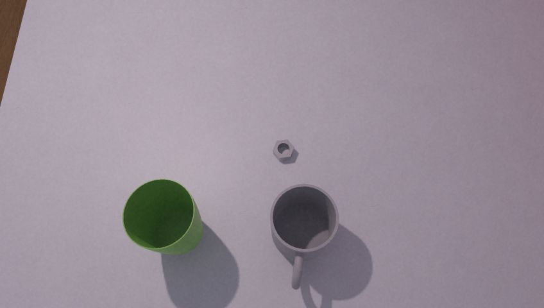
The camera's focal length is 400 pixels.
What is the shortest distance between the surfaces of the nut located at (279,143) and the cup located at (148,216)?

~128 millimetres

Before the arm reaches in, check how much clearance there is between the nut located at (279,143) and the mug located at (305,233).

~60 millimetres

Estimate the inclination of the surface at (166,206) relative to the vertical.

~8°

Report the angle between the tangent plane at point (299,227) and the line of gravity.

~90°

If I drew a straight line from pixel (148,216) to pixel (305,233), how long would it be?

~194 millimetres

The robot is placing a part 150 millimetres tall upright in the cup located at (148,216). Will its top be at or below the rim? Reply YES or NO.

NO

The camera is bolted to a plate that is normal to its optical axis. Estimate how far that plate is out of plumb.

~68°

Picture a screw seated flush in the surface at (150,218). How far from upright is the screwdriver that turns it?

~83°

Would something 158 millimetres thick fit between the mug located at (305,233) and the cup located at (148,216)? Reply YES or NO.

NO

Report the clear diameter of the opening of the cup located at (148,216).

~73 millimetres

